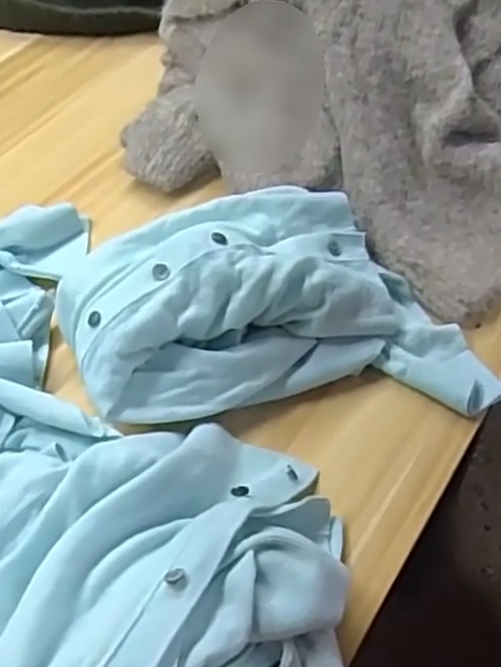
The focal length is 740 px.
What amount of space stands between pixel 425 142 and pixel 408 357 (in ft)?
0.660

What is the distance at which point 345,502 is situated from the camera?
0.497 m

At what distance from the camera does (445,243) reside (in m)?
0.638

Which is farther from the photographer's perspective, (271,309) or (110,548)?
(271,309)

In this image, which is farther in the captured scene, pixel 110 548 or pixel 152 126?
pixel 152 126

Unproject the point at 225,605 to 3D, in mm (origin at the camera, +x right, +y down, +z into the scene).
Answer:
(-14, 145, 385)

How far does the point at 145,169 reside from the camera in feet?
2.312

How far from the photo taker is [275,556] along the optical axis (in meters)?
0.403

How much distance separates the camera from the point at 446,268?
60.4 cm

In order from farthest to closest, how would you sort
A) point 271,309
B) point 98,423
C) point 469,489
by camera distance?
point 469,489 > point 271,309 > point 98,423

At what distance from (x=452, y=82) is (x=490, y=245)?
14.3 centimetres

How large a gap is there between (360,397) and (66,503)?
0.238m

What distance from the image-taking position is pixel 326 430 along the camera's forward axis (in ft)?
1.769

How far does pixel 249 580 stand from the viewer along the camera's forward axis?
389 millimetres

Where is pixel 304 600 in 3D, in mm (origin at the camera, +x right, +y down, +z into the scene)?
(29, 143, 389)

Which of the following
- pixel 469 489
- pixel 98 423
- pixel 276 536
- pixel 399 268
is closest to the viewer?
pixel 276 536

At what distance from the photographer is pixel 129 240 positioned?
0.574 meters

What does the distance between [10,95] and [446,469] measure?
2.132 feet

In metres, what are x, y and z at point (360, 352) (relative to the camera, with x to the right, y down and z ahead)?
(0.083, 0.015, 0.560)

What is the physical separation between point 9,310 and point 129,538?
0.240 m

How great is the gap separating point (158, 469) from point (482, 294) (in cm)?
30.2

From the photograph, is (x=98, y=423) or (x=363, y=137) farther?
(x=363, y=137)

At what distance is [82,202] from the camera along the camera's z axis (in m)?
0.727
